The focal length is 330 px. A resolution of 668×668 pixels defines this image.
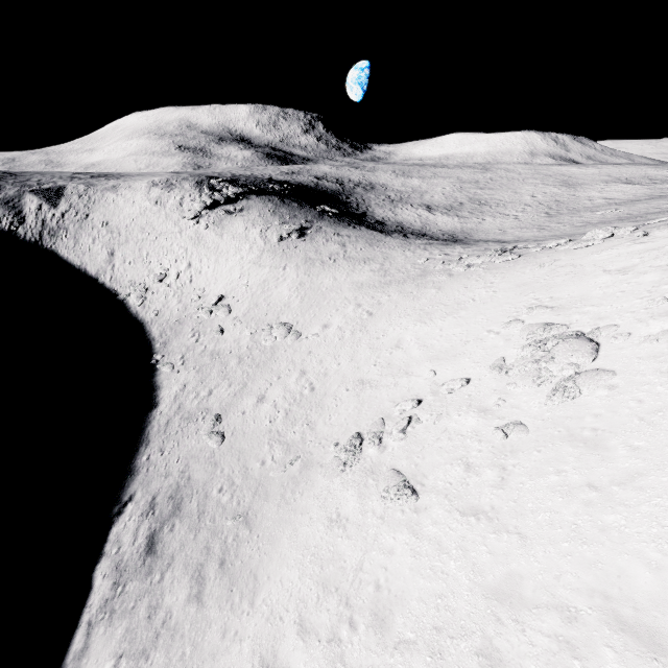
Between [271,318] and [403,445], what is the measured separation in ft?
69.3

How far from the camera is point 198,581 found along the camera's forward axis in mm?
11969

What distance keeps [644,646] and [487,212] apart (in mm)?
61473

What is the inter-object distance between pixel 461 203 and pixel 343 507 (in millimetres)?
64488

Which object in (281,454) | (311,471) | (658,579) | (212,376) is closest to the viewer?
(658,579)

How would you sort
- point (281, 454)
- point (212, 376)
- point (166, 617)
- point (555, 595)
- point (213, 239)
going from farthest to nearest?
1. point (213, 239)
2. point (212, 376)
3. point (281, 454)
4. point (166, 617)
5. point (555, 595)

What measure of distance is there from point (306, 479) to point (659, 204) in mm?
52294

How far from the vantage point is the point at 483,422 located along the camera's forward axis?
11828 mm

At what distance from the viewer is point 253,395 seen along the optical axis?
23156 mm

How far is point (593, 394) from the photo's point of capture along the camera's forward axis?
984 cm

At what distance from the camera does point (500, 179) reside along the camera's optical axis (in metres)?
76.4

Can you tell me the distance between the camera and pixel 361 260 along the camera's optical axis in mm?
35938

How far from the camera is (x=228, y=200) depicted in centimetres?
4734

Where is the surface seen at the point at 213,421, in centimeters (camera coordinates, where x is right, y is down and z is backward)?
(-779, 563, -2159)

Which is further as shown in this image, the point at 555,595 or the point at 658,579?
the point at 555,595

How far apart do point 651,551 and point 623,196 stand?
212 ft

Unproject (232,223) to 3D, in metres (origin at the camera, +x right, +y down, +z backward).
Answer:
(-13.44, -14.55, -44.12)

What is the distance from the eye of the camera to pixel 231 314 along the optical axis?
34.1 metres

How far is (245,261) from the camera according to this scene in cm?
3978

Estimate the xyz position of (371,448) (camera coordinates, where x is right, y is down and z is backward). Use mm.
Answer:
(1570, 4844, -14156)

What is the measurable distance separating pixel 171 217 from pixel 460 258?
122 ft

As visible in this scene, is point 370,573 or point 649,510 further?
point 370,573

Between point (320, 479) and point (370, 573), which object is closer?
point (370, 573)
